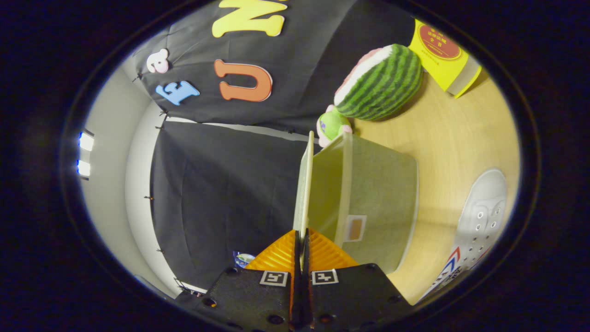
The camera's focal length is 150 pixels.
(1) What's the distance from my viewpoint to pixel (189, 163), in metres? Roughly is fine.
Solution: approximately 0.85 metres
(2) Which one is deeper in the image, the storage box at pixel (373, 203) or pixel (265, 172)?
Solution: pixel (265, 172)
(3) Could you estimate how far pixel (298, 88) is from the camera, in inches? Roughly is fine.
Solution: approximately 23 inches
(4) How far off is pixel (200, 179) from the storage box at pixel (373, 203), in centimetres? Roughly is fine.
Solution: approximately 102 centimetres
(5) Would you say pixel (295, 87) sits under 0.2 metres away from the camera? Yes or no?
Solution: no
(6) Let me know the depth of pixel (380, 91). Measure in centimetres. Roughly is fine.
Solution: approximately 24 centimetres
